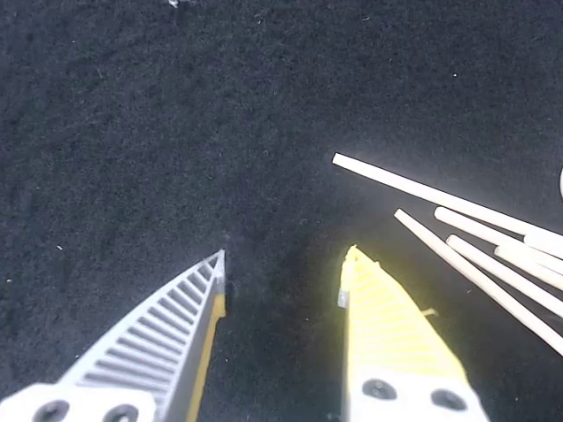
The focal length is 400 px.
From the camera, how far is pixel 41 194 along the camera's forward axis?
0.529 ft

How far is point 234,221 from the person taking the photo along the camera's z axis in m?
0.166

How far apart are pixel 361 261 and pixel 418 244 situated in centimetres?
5.4

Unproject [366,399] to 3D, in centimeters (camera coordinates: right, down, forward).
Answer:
(1.5, 3.4, 7.4)

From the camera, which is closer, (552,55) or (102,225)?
(102,225)

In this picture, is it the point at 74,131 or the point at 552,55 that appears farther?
the point at 552,55

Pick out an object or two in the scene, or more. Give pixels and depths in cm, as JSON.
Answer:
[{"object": "loose chopsticks", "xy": [468, 251], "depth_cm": 17.1}]

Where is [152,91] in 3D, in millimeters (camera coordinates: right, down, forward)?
(-56, -52, 173)

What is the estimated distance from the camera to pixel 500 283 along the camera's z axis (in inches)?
6.71

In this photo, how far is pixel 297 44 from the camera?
0.183 m

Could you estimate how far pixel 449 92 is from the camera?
7.28 inches

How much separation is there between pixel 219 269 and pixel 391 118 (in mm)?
107

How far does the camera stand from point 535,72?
191 millimetres

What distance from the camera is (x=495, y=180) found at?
0.179m

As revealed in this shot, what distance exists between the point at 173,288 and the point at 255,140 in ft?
0.277

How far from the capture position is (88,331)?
0.154 meters

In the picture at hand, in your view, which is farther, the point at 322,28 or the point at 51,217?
the point at 322,28

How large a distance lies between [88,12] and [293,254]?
140 mm
